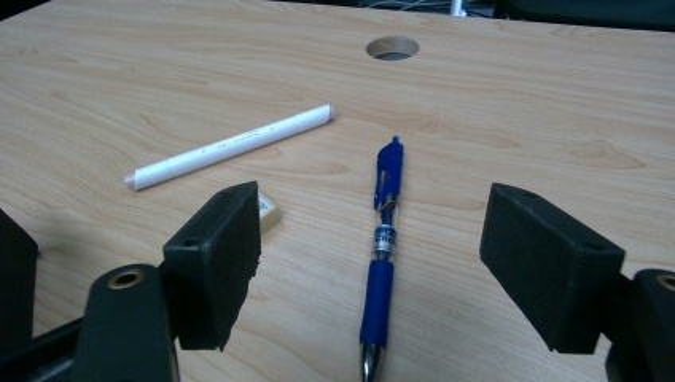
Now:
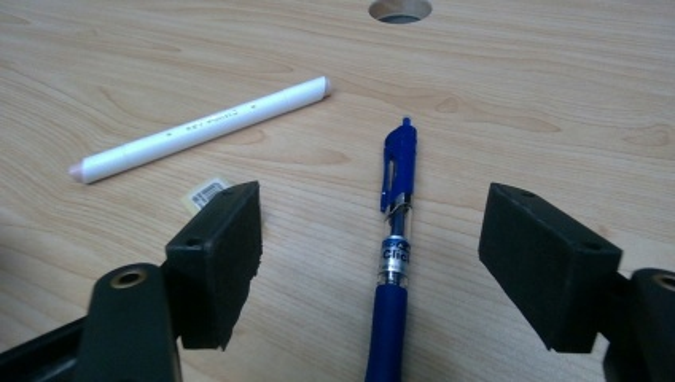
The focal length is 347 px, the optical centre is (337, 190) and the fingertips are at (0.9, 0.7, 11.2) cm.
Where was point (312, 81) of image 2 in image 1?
[319, 108]
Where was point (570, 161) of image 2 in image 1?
[526, 170]
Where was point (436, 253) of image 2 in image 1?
[418, 240]
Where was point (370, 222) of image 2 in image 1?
[365, 217]
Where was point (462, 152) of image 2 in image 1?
[440, 163]
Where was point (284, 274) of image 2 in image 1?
[298, 257]
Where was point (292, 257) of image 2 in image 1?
[304, 244]
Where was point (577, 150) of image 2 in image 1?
[532, 161]
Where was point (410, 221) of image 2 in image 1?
[396, 215]
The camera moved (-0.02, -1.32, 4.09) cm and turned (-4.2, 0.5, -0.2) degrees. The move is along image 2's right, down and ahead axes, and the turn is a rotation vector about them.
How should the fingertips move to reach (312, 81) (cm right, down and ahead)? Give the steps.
In image 1: (319, 108)
Lens distortion: small
With the camera's turn undone = (319, 108) rotated by (4.2, -0.5, 0.2) degrees = (316, 81)
Disparity in x = 316 - 312 = 4 px, too small to triangulate
Depth by eye: about 20.2 cm
Right of the camera = (x - centre x) * depth / focal length = (312 - 337) * 20.2 / 347 = -1.5 cm
Down from the camera = (y - centre y) * depth / focal length = (81 - 190) * 20.2 / 347 = -6.3 cm
Offset = (right, down, depth) - fingertips = (-1.5, -6.3, 20.2) - (0.9, 0.7, 11.2) = (-2.4, -7.0, 9.0) cm
Between the fingers? no
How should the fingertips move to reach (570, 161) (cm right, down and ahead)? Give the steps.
In image 1: (526, 170)
Lens distortion: small
With the camera's turn undone = (526, 170) rotated by (4.2, -0.5, 0.2) degrees = (523, 145)
Disparity in x = 523 - 570 = -47 px
Pixels from centre = 523 - 337 = 186 px
Depth = (focal length * move right - pixels from centre * move ahead) / disparity = (347 * (-0.02) - 186 * 4.09) / (-47) = (-6.94 - 760.74) / (-47) = -767.68 / (-47) = 16.3 cm
Right of the camera: about 11.1 cm
Down from the camera: about -1.4 cm
Offset = (right, down, depth) - fingertips = (11.1, -1.4, 16.3) - (0.9, 0.7, 11.2) = (10.2, -2.1, 5.1) cm
Between the fingers? no
